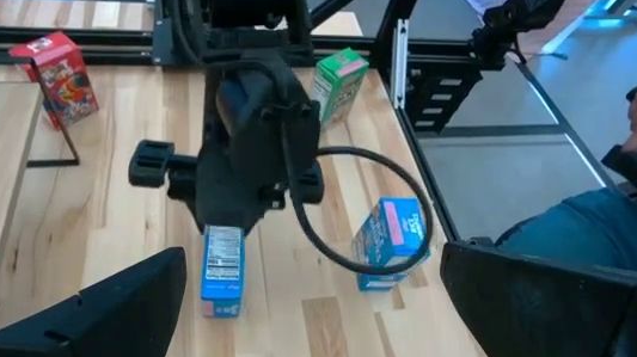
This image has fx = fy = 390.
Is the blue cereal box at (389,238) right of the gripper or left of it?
Right
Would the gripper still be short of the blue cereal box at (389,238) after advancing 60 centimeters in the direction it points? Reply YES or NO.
NO
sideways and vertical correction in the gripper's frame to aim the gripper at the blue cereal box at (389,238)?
11.1 centimeters right; 13.3 centimeters down
